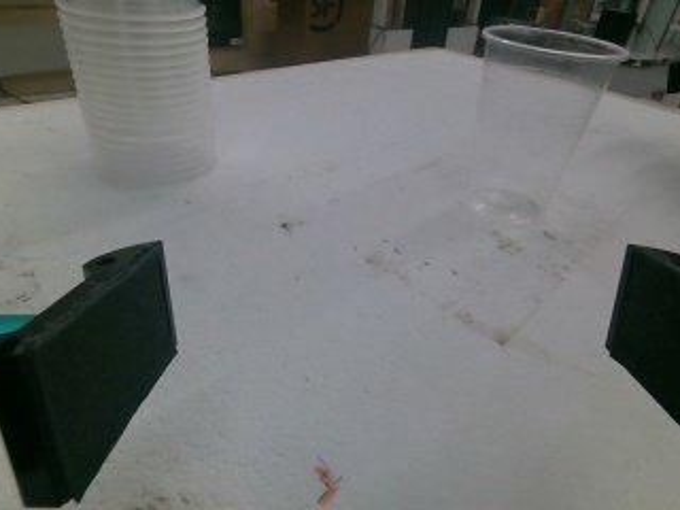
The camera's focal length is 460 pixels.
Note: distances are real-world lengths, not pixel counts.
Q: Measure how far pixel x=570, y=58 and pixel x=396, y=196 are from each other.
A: 4.6 inches
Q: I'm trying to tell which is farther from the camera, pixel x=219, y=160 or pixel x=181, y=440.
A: pixel x=219, y=160
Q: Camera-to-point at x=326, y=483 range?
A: 5.2 inches
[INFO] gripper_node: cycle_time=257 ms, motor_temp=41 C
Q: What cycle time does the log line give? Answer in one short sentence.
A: The log line gives a cycle time of 257 ms.
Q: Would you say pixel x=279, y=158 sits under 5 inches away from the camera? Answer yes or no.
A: no
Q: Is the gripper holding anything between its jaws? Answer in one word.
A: No
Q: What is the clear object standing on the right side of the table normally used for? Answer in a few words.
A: Holding drinks
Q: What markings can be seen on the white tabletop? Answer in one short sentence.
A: The white tabletop has scattered dark and brownish smudges and specks.
